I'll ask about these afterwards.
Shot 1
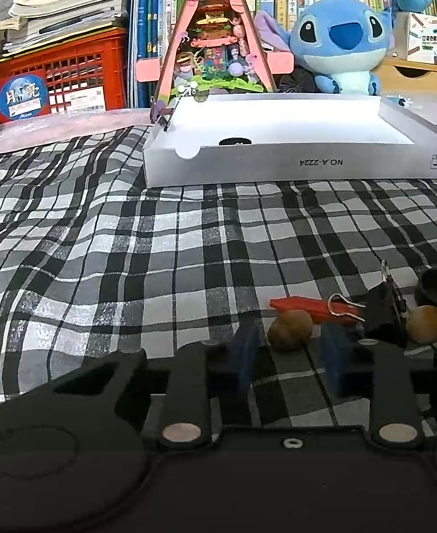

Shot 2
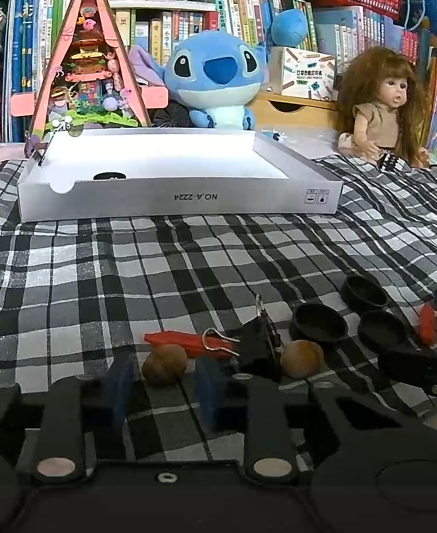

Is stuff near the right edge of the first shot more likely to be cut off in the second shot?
no
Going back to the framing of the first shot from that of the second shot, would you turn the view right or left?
left
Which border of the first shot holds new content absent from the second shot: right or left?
left
